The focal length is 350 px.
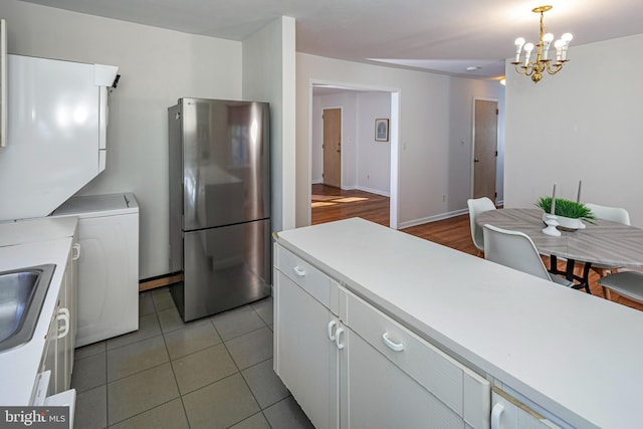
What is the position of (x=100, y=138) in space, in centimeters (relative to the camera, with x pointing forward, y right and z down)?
(229, -144, -50)

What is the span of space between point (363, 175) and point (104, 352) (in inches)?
271

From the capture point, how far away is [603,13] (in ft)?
8.73

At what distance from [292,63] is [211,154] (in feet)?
3.21

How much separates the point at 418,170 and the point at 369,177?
301 cm

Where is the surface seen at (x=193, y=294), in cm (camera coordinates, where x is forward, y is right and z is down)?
(262, -96, 60)

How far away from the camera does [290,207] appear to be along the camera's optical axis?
2910 mm

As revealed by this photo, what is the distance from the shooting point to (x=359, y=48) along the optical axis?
371 centimetres

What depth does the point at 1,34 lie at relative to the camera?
5.76ft

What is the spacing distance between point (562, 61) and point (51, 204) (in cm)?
355

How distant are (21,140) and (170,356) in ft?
5.17

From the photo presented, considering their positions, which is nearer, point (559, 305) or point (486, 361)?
point (486, 361)

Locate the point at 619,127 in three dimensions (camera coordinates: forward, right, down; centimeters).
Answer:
(338, 287, -84)

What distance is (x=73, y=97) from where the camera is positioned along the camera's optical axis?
2182mm

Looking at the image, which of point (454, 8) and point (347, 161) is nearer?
point (454, 8)

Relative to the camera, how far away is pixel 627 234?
2.14 m

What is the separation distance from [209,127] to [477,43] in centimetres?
278

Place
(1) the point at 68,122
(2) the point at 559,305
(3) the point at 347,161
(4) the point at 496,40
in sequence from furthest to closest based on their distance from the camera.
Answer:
(3) the point at 347,161 > (4) the point at 496,40 > (1) the point at 68,122 > (2) the point at 559,305

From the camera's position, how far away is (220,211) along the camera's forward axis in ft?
8.68

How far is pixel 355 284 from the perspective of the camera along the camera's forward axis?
118cm

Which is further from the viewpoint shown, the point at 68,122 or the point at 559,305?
the point at 68,122

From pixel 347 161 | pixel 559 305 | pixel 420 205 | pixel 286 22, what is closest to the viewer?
pixel 559 305

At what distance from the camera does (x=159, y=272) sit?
3213 mm
